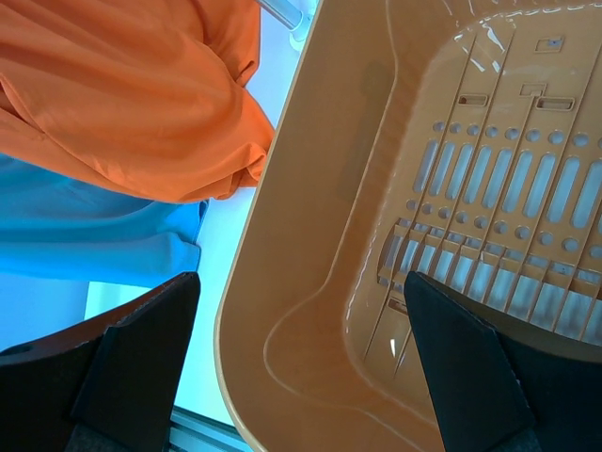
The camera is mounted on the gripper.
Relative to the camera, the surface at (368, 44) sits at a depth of 29cm.
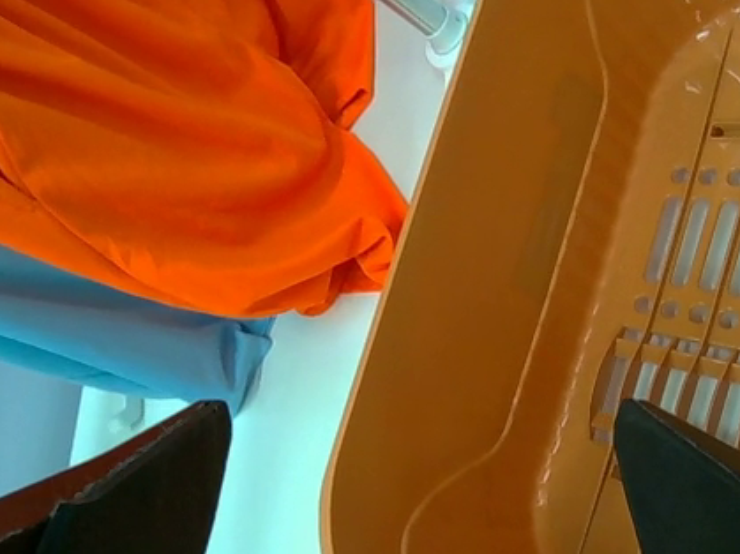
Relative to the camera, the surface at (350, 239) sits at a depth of 53cm.
